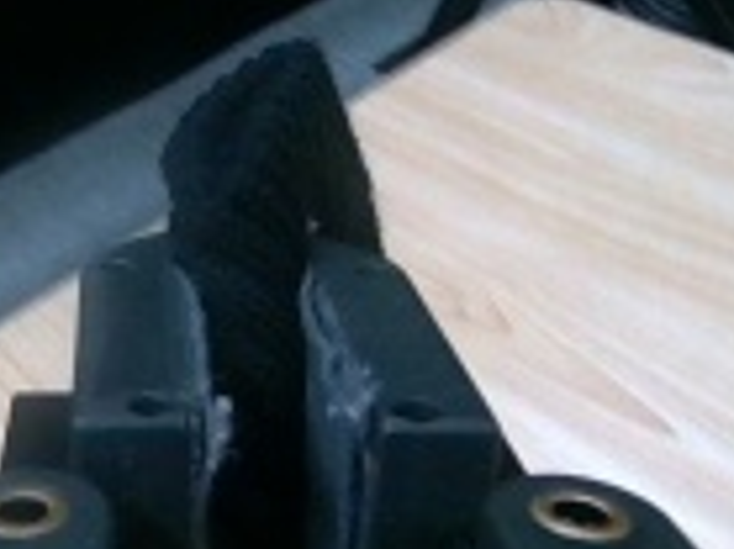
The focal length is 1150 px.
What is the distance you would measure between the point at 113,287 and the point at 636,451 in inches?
13.15

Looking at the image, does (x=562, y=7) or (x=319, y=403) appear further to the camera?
(x=562, y=7)

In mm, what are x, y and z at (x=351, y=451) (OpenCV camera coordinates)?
(-1, 13, 87)

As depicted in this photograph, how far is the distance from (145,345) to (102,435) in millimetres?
12

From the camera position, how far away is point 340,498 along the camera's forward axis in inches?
3.49

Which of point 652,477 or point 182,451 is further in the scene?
point 652,477

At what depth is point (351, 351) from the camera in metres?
0.092

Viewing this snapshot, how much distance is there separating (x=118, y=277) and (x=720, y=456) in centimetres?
33.6

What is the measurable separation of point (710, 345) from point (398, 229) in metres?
0.134

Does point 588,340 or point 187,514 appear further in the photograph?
point 588,340

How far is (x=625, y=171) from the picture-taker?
52.6 cm

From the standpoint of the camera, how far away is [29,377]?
0.468 meters

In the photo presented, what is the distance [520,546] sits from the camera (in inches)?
3.05

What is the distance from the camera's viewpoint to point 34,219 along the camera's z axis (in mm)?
1592

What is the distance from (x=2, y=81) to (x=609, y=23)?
0.495 m

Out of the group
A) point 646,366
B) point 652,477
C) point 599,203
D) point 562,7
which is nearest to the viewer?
point 652,477

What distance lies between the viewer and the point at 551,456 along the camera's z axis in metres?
0.416

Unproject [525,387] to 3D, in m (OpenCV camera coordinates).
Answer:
(0.055, 0.042, 0.441)

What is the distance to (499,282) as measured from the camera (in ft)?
1.584

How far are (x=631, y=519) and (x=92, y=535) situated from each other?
0.036 m

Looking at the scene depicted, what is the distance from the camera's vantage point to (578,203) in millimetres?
514

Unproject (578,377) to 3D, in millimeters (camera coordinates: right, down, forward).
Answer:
(73, 37, 442)

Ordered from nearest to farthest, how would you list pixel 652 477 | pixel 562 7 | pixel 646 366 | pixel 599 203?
pixel 652 477, pixel 646 366, pixel 599 203, pixel 562 7
